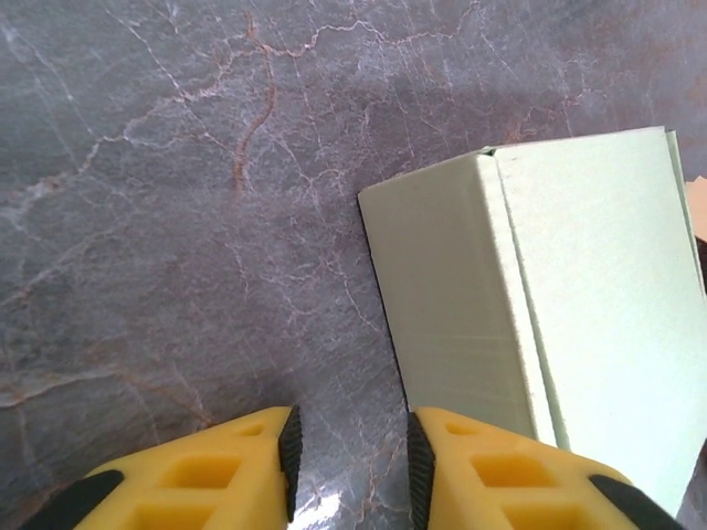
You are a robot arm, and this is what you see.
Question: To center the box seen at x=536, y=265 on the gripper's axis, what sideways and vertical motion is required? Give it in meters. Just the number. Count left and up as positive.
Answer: [-0.040, 0.030]

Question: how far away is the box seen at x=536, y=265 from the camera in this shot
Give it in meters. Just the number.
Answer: 0.096

